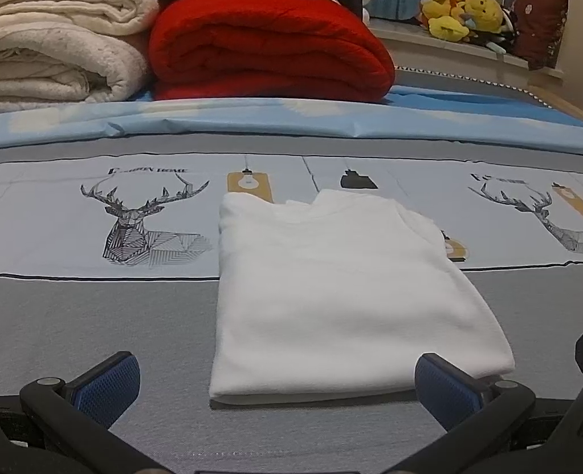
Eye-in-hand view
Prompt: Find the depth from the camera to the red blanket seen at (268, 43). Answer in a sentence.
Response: The distance between the lens and the red blanket seen at (268, 43) is 0.872 m.

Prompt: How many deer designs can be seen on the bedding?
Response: Two

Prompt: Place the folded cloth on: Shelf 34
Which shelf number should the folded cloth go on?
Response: Shelf 34

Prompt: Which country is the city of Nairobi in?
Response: Nairobi is in Kenya.

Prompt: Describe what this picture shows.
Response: A white piece of cloth lies on a grey and white bed cover printed with deer, with thick folded bedding behind it and two gripper fingers at the bottom of the view.

